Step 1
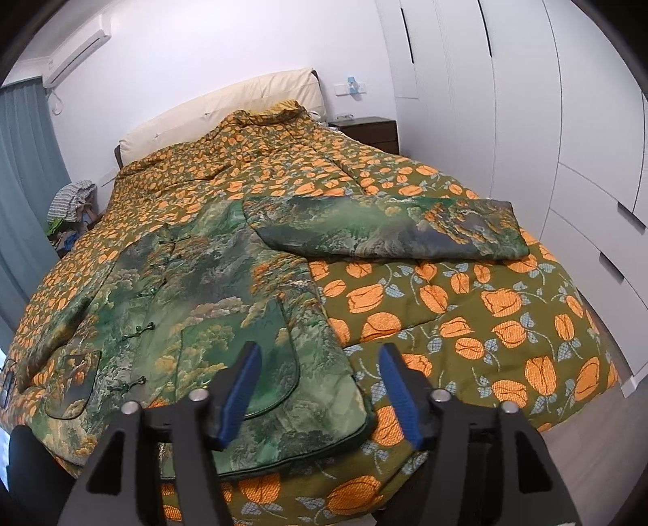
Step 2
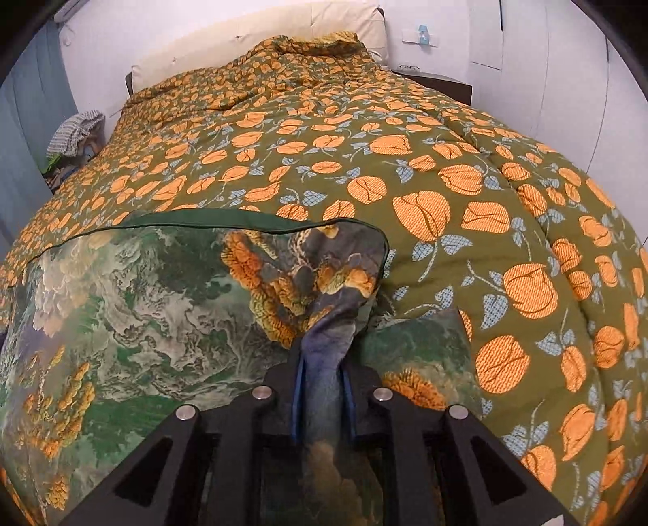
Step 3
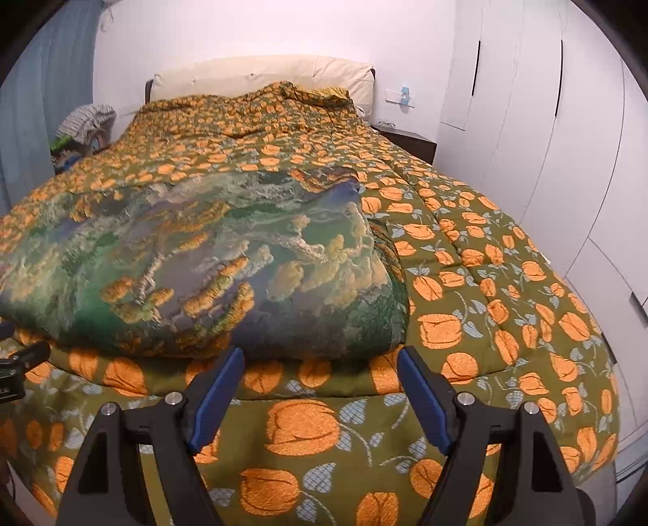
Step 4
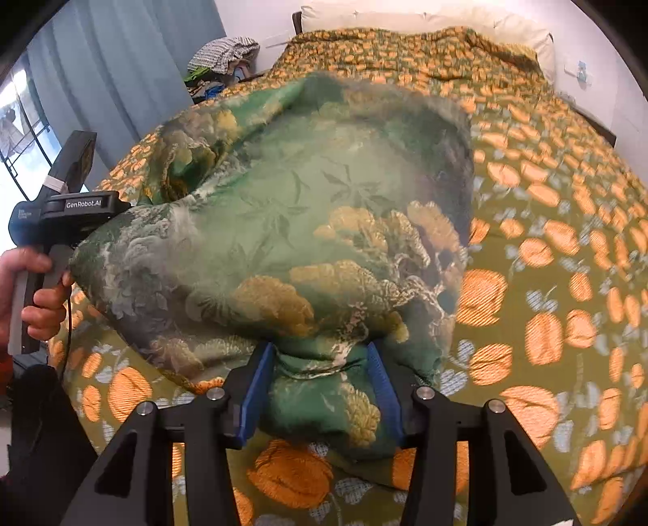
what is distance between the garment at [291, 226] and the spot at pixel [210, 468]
4 in

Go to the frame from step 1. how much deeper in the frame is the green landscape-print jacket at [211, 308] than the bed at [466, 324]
3 in

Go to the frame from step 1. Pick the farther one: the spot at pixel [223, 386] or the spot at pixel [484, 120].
the spot at pixel [484, 120]

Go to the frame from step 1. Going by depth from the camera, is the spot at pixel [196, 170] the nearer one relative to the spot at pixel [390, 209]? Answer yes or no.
no

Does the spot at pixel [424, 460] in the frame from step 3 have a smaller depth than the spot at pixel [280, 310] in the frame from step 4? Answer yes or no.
no

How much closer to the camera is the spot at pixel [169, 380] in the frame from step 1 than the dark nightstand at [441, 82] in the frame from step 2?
27 in

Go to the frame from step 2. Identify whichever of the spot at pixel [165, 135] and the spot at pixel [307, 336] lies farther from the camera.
the spot at pixel [165, 135]

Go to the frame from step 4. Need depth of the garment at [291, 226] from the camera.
4 in

